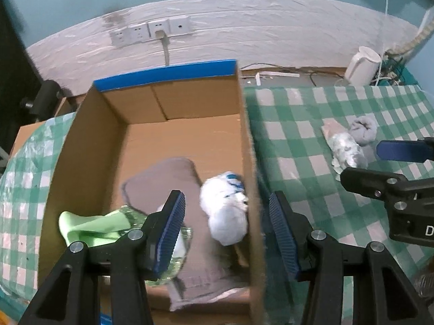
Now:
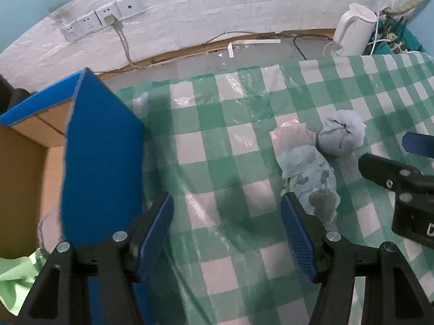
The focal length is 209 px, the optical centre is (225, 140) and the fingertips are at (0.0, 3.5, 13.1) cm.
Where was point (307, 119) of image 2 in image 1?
[341, 122]
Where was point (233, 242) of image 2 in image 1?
[308, 190]
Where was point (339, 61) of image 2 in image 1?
[357, 88]
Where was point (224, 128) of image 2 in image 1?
[294, 122]
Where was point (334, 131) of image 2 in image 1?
[358, 128]
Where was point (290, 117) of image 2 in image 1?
[331, 119]
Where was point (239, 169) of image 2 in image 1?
[306, 146]
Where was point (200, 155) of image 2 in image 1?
[281, 135]
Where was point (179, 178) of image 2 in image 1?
[272, 146]
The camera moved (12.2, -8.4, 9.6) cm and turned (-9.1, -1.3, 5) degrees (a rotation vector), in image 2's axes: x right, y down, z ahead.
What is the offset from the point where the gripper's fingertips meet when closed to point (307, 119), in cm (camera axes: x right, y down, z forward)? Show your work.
In image 1: (341, 122)
Lens distortion: too large to triangulate
Depth by eye ≈ 24.4 cm
Right of the camera ≈ 10.2 cm
Down from the camera ≈ -2.6 cm
Offset = (right, down, depth) − fingertips = (10.2, -2.6, 24.4) − (0.0, 3.5, 13.1) = (10.2, -6.1, 11.3) cm
Would the fingertips close on that exact spot? no
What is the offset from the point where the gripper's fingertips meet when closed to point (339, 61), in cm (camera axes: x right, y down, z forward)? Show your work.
In image 1: (357, 88)
Lens distortion: too large to triangulate
Depth by eye ≈ 26.1 cm
Right of the camera ≈ 16.9 cm
Down from the camera ≈ -11.8 cm
Offset = (right, down, depth) − fingertips = (16.9, -11.8, 26.1) − (0.0, 3.5, 13.1) = (16.9, -15.3, 13.0) cm
Would the fingertips close on that exact spot? no
